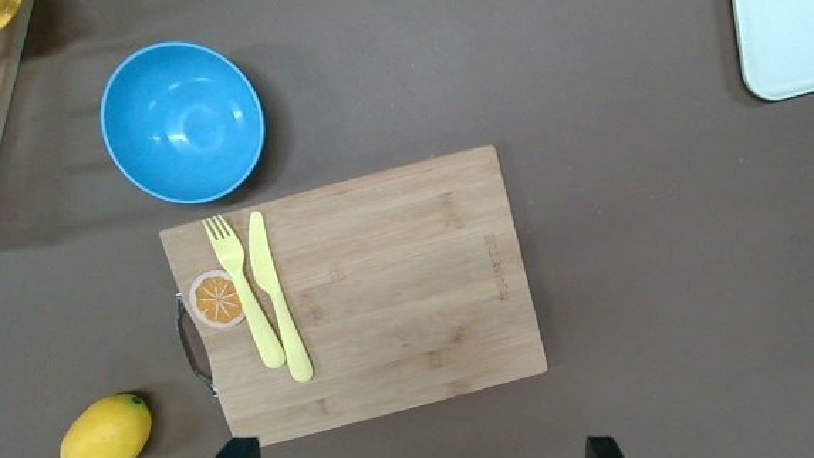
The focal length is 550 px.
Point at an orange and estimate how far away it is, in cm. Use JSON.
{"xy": [216, 306], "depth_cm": 53.2}
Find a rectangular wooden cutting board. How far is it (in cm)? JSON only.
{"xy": [399, 262], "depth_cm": 54.0}
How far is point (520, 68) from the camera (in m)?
0.529
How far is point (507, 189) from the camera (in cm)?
54.8
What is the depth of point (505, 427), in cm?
59.0
